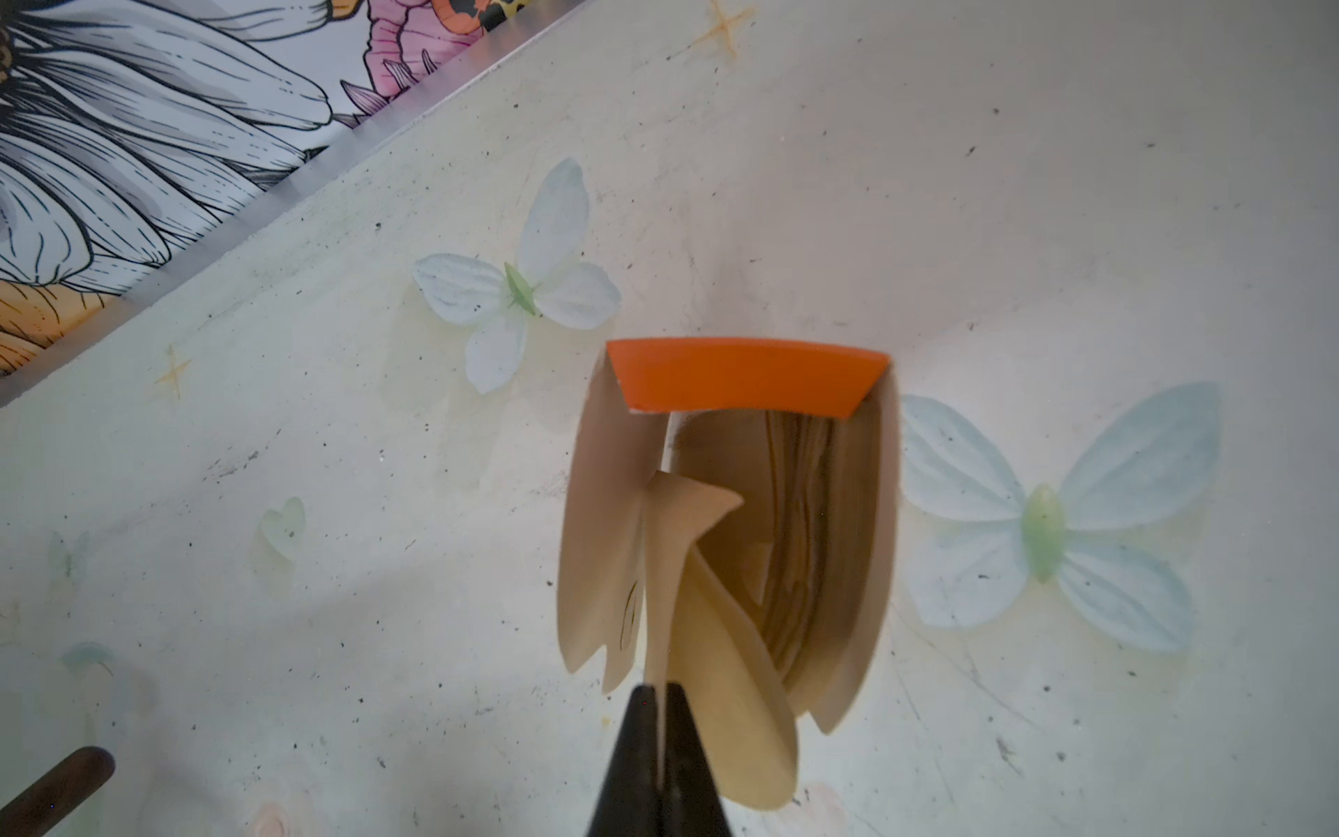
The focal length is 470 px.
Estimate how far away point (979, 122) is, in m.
0.185
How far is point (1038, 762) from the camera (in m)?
0.166
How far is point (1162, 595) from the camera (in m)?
0.160
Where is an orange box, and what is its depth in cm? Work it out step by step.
Location: (745, 376)
Edge pixels: (561, 553), (890, 585)
Size in the image = sqrt((890 - 561)^2 + (585 - 553)^2) = 331 px
Actual size: about 6.9 cm
Distance = focal length * actual size / size in the image = 470 * 6.9 / 331 = 9.8 cm
